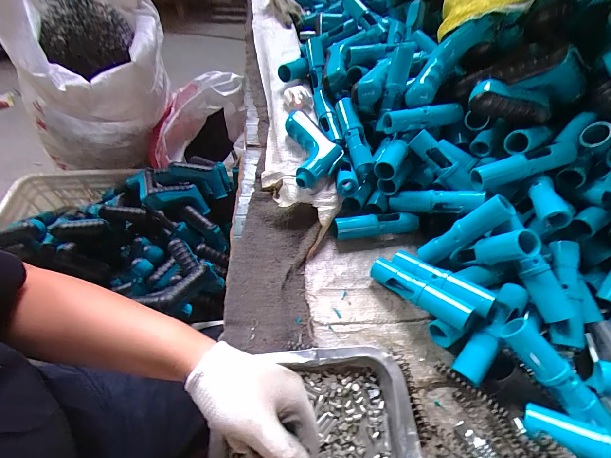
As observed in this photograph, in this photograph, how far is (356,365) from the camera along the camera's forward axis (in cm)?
32.8

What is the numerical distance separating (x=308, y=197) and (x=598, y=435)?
370 millimetres

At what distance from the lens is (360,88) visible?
0.456 metres

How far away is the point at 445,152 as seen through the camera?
0.417 metres

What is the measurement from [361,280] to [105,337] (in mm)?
285

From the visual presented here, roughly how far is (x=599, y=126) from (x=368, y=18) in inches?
17.18

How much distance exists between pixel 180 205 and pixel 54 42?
713 mm

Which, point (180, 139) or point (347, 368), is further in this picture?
point (180, 139)

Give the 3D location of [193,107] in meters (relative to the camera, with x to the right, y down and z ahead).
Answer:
(-0.346, -0.375, 0.954)

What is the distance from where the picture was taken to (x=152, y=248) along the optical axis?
0.690m

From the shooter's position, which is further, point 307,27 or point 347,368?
point 307,27

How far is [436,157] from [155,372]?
422mm

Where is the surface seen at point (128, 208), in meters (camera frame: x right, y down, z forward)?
(-0.420, -0.049, 0.731)

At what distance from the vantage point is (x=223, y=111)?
3.269ft

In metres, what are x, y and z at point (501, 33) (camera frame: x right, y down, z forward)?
(0.276, -0.274, 0.434)

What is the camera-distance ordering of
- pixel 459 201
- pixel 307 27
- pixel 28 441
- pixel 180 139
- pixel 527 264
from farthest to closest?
pixel 180 139 > pixel 307 27 > pixel 459 201 > pixel 527 264 > pixel 28 441

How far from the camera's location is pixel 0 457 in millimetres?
197

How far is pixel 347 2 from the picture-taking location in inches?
24.32

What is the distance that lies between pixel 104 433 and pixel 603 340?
0.617 metres

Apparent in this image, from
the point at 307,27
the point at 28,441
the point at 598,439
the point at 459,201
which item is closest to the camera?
the point at 28,441

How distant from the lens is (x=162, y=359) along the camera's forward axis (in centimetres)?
26.4

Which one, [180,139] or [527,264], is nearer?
[527,264]

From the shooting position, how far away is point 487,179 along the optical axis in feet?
1.272
